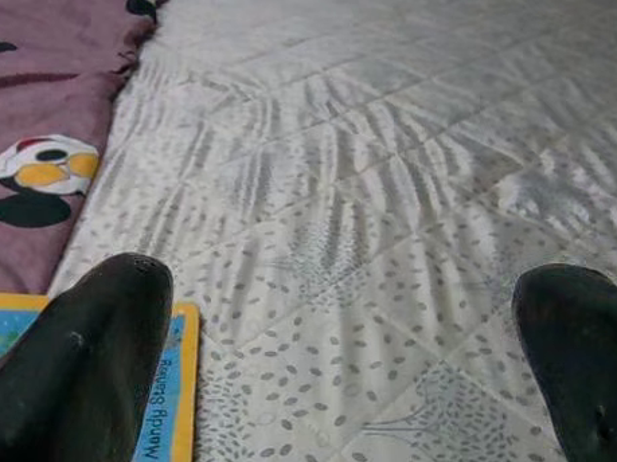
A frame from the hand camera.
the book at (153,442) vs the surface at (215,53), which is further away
The surface at (215,53)
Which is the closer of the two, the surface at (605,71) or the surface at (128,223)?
The surface at (128,223)
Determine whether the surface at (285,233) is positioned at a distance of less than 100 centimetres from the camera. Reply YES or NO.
YES
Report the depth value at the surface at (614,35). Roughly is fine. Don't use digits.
Ninety-two centimetres
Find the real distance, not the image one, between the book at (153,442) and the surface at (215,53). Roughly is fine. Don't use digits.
Fifty-eight centimetres
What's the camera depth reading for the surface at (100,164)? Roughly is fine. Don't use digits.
Fifty-three centimetres
